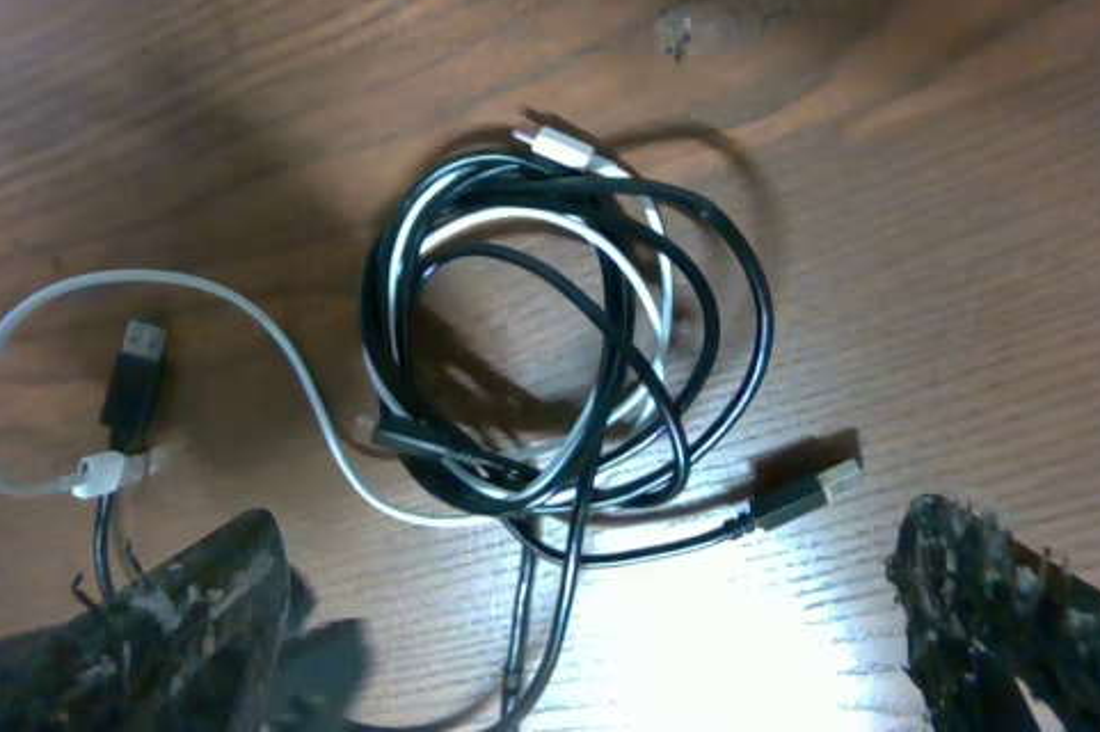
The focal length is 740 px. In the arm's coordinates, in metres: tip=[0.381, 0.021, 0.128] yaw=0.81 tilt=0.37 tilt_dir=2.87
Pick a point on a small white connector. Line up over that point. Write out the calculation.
Small white connector: pixel (110, 470)
Where the gripper would land: (648, 407)
Error right in the image: about -0.192 m
Error up in the image: about -0.036 m
Image right, in the arm's axes = (cos(yaw), sin(yaw)) = (cos(0.81), sin(0.81)) = (0.689, 0.724)
Image up, in the arm's axes = (-sin(yaw), cos(yaw)) = (-0.724, 0.689)
Move = error right * image right + error up * image up = -0.192 * (0.689, 0.724) + (-0.036) * (-0.724, 0.689) = (-0.106, -0.164) m
Target = tip + move = (0.381, 0.021) + (-0.106, -0.164) = (0.275, -0.143) m
Length of the move = sqrt((-0.106)^2 + (-0.164)^2) = 0.195 m
Already lined up (within 0.02 m)? 0.195 >= 0.02, so no
